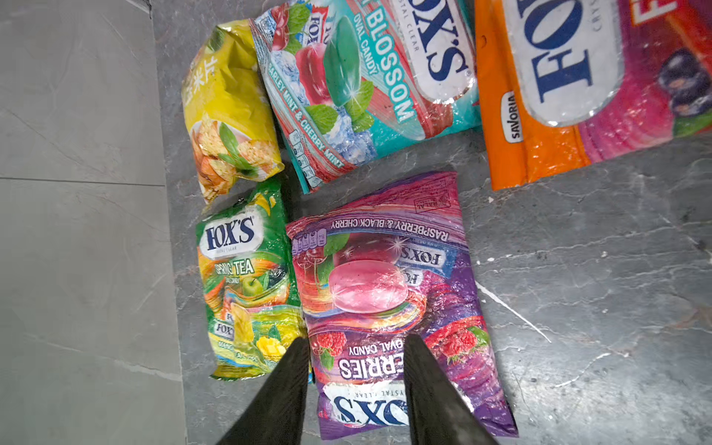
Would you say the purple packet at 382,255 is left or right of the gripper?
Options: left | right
right
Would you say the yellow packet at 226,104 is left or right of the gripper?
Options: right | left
left
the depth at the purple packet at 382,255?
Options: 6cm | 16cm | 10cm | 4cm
16cm
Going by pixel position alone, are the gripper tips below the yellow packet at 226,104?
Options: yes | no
yes
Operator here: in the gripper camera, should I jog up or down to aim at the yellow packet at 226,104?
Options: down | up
up
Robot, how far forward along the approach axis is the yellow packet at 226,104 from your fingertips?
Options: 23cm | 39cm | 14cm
14cm
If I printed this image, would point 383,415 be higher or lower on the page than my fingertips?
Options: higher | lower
lower
